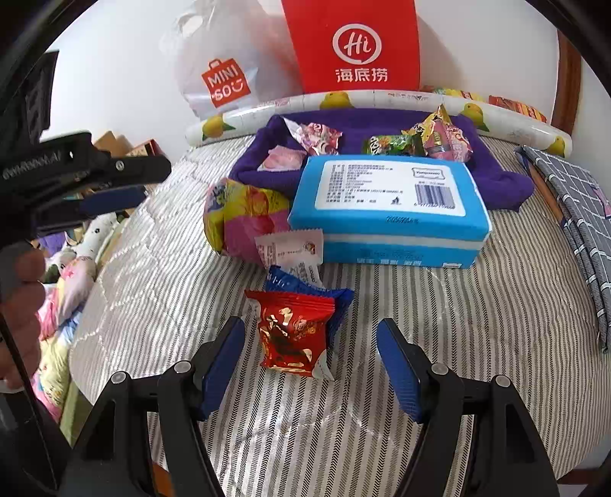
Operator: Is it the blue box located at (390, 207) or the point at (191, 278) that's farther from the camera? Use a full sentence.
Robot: In terms of distance to the camera, between the blue box located at (390, 207) and the point at (191, 278) the larger belongs to the point at (191, 278).
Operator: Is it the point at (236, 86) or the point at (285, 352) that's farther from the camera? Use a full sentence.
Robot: In terms of distance to the camera, between the point at (236, 86) and the point at (285, 352) the larger belongs to the point at (236, 86).
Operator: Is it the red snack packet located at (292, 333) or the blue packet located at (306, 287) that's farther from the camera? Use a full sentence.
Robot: In terms of distance to the camera, between the red snack packet located at (292, 333) and the blue packet located at (306, 287) the larger belongs to the blue packet.
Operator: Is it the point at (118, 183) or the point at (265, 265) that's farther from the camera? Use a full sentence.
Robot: In terms of distance to the camera, between the point at (118, 183) and the point at (265, 265) the larger belongs to the point at (265, 265).
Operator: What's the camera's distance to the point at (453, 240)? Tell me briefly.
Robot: The point at (453, 240) sits 153 mm from the camera.
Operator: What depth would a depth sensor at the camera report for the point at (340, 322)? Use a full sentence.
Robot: The z-distance from the camera to the point at (340, 322) is 159 mm.
